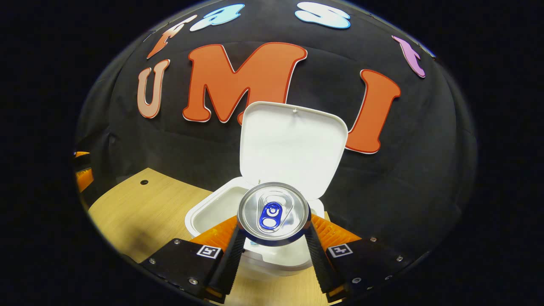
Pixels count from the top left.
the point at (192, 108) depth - 13.4 inches
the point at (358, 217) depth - 17.8 inches
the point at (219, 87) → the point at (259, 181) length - 11.5 inches
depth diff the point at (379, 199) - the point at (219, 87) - 3.8 inches
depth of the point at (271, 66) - 10.4 inches
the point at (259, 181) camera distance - 11.0 inches
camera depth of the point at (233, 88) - 11.9 inches
